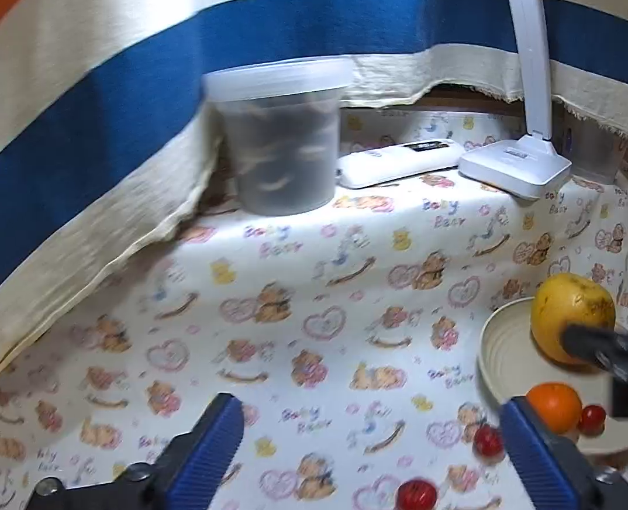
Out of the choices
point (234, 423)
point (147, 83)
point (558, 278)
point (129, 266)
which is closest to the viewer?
point (234, 423)

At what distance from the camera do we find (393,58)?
0.818ft

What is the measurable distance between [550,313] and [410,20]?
275 mm

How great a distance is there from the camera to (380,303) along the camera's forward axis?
28.9cm

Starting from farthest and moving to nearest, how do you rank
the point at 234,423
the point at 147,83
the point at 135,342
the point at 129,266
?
the point at 135,342
the point at 129,266
the point at 147,83
the point at 234,423

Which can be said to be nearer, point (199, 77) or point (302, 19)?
point (199, 77)

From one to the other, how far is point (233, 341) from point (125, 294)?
0.093 meters

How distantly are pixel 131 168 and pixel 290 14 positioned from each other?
0.175 metres

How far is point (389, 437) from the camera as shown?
241mm

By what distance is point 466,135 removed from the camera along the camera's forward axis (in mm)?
357

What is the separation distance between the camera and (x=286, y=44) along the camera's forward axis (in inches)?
10.08

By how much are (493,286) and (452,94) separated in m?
0.214

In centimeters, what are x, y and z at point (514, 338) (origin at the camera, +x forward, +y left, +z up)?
(30.5, -19.5, -7.9)

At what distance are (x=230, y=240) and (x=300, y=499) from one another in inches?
7.21

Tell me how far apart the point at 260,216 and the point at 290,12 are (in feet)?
0.551

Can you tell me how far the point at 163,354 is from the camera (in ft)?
0.860

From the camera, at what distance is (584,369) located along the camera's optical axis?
0.835ft

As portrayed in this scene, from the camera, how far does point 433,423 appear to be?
0.806 feet

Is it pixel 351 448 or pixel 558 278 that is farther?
pixel 558 278

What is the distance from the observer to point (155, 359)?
0.262 meters

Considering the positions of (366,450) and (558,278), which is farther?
(558,278)

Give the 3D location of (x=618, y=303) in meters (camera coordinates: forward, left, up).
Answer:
(0.339, -0.393, -0.052)

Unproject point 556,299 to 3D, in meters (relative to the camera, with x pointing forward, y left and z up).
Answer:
(0.261, -0.211, -0.034)
